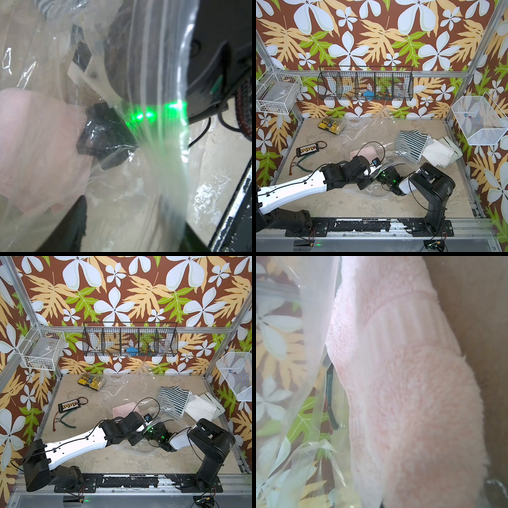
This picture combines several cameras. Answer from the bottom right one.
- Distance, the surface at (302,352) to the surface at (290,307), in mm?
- About 168 mm, straight-line.
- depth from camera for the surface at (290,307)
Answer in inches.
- About 26.8 in from the camera.
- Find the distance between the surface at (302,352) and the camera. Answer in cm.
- 66.7 cm or so.
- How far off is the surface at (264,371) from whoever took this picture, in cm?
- I'd say 60.7 cm.
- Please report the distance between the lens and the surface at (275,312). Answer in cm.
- Somewhere near 65.5 cm.
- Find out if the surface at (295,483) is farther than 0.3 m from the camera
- yes
